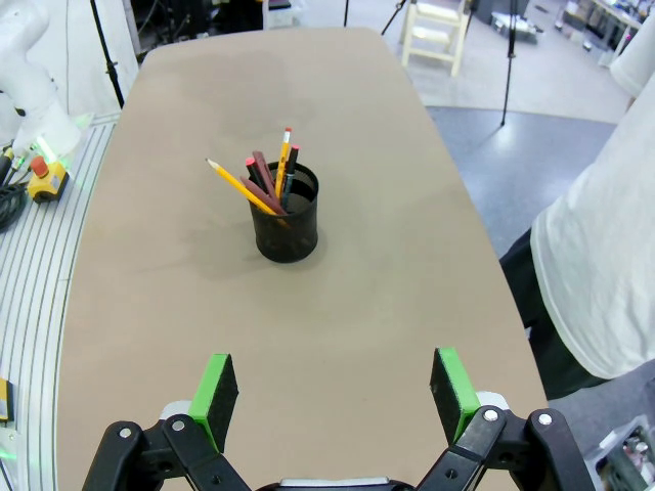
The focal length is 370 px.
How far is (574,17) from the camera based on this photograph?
3.511 meters

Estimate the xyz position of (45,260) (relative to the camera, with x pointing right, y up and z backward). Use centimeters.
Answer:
(-56.7, -0.3, -59.9)

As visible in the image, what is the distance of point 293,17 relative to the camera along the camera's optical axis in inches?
105.88

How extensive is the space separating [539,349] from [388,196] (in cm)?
43.3

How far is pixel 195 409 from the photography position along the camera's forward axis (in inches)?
4.07

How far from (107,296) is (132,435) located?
0.419m

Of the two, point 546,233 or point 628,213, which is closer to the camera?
point 628,213

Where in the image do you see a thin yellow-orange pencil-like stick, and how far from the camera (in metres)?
[238,184], 0.380 metres

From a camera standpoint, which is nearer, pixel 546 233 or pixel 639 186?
pixel 639 186

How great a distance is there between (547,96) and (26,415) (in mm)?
3472

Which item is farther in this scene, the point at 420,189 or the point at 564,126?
the point at 564,126

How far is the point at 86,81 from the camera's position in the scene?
1430 mm

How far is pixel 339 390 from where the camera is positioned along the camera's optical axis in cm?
39.0

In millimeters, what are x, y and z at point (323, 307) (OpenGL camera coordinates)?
(-3, -58, -442)

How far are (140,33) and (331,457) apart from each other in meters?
3.613

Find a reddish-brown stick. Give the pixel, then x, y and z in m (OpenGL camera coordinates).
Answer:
(269,182), at (-0.063, 0.084, -0.400)

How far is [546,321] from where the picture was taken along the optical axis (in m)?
0.617

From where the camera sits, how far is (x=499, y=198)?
1.844 metres

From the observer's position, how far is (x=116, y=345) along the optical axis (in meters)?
0.400
